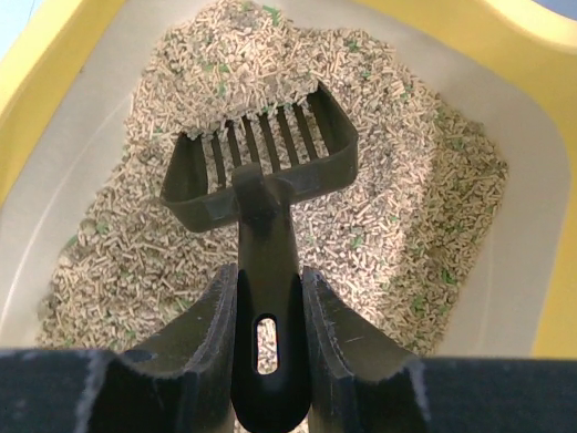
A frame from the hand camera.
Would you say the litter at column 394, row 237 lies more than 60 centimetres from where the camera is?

no

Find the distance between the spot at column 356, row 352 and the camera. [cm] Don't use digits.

eight centimetres

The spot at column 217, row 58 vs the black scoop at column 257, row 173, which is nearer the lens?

the black scoop at column 257, row 173

